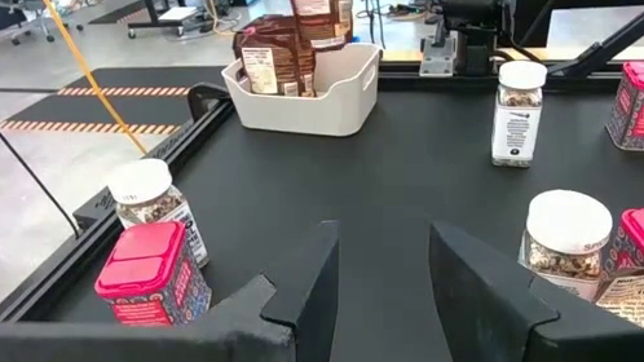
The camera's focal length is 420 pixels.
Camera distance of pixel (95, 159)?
238.9 centimeters
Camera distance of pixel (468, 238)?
9.0 centimeters
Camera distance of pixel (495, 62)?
62.5 centimeters
